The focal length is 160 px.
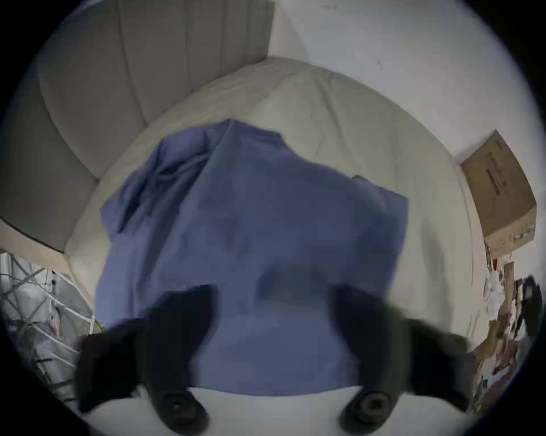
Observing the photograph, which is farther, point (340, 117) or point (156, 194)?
point (340, 117)

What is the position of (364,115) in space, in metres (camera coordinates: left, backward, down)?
(-0.256, -0.347, -0.291)

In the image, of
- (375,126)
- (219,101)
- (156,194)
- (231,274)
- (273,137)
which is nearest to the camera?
(231,274)

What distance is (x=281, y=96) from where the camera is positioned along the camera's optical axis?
0.317 meters

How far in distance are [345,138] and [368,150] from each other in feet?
0.180

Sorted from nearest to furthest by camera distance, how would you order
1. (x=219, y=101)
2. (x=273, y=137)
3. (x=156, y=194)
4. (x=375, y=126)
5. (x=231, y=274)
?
(x=231, y=274)
(x=156, y=194)
(x=273, y=137)
(x=219, y=101)
(x=375, y=126)

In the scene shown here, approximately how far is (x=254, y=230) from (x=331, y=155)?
18.4cm

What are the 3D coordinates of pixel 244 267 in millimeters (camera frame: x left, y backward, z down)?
(31, -166, 52)

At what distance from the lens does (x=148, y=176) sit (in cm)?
19.6

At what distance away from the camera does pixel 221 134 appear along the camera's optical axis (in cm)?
22.6

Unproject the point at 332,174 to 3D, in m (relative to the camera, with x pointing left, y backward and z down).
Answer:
(-0.087, -0.221, -0.065)

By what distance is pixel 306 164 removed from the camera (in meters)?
0.223

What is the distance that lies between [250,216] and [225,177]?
64mm

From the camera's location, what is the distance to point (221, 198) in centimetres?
19.1

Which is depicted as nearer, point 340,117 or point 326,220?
point 326,220

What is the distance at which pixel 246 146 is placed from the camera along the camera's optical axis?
0.743 ft

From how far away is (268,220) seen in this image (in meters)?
0.186

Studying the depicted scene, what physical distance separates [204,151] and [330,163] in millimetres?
200

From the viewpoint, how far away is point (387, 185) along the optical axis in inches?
9.63

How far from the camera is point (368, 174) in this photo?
24.5 cm

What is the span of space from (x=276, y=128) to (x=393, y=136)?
1.140 feet

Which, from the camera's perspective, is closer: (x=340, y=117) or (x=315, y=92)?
(x=340, y=117)

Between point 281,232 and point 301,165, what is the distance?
0.346ft
